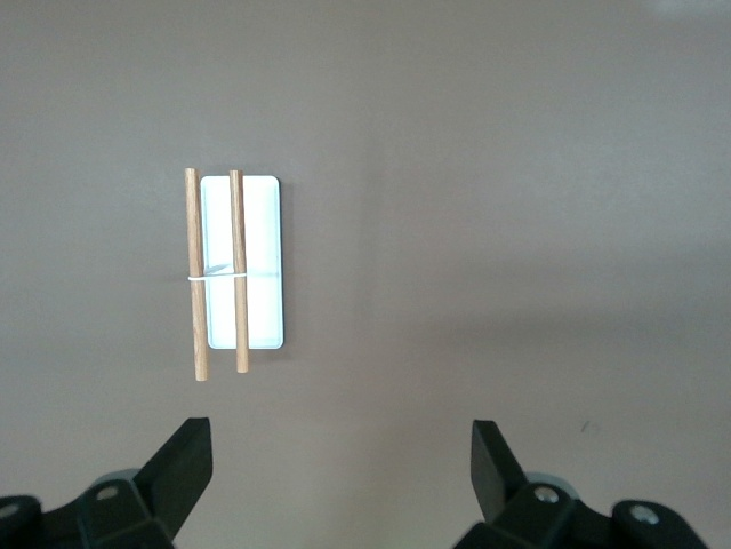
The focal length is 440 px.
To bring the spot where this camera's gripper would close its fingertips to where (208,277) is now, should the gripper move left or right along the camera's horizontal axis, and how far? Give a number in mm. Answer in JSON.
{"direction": "left", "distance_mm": 172}

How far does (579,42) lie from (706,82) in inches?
7.22

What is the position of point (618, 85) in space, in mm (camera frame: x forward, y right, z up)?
(599, 341, 265)

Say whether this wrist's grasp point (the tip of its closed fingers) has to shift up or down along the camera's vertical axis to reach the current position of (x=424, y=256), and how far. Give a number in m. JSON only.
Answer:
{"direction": "up", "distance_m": 0.094}

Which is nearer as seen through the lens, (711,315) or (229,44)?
(229,44)

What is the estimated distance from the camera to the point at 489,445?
0.427 feet

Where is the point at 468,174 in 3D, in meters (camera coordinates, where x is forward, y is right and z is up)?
(0.611, 0.138, 0.145)

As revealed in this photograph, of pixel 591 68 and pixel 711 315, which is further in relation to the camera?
pixel 711 315

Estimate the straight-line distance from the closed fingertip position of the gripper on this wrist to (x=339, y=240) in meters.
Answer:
0.472

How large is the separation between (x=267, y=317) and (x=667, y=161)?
600 millimetres

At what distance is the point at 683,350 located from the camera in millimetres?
643

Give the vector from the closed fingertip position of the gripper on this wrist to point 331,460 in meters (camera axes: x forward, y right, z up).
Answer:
(0.494, -0.045, -0.207)

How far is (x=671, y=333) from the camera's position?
2.100 ft

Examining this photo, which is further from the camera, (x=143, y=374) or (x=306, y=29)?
(x=143, y=374)

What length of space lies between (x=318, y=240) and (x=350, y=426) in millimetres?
275

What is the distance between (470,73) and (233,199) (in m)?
0.358

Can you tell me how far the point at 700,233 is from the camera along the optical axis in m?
0.624

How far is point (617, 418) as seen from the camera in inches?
25.77

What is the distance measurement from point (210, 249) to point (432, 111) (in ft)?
1.173

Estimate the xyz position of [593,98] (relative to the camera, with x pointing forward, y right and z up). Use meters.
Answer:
(0.601, 0.307, 0.247)

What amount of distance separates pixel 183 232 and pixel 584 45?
606 millimetres

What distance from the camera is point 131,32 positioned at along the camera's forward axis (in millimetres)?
586

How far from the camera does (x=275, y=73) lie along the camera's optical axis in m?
0.594

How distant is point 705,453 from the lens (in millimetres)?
662

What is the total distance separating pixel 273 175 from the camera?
0.609 metres
